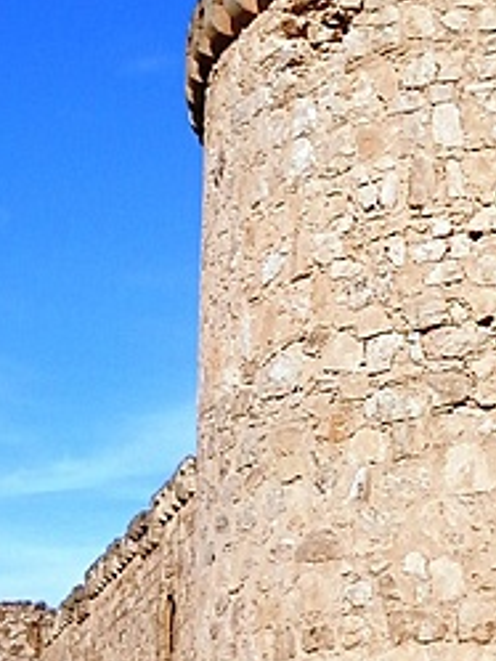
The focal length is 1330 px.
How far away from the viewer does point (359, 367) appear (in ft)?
23.7

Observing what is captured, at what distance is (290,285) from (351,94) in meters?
1.18

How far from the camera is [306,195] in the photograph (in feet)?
25.7

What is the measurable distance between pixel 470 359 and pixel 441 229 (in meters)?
0.77

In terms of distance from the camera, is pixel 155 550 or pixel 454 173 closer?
pixel 454 173

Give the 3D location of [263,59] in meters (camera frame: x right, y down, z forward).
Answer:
(0.11, -1.69, 8.45)

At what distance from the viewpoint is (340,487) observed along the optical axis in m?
7.10

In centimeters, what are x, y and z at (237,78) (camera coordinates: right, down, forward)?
(-6, -162, 872)

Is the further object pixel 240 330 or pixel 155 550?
pixel 155 550

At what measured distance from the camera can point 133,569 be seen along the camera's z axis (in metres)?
17.9

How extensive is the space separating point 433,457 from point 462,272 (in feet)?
3.37

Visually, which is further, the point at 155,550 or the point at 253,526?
the point at 155,550

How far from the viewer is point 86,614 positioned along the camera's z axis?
69.3 feet

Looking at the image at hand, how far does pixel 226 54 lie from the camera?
893cm

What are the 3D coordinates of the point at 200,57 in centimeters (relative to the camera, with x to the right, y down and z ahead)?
(-32, -185, 917)

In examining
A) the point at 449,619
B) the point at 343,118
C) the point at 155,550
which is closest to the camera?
the point at 449,619

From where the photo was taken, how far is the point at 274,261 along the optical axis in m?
7.91

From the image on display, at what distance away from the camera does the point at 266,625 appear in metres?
7.24

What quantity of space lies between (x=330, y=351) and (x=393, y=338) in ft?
1.32

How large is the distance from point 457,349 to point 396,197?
980mm

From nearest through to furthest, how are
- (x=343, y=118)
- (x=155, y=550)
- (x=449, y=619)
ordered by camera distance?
(x=449, y=619) < (x=343, y=118) < (x=155, y=550)

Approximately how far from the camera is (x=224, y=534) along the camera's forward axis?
7.85 meters

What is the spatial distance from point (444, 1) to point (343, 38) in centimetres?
65
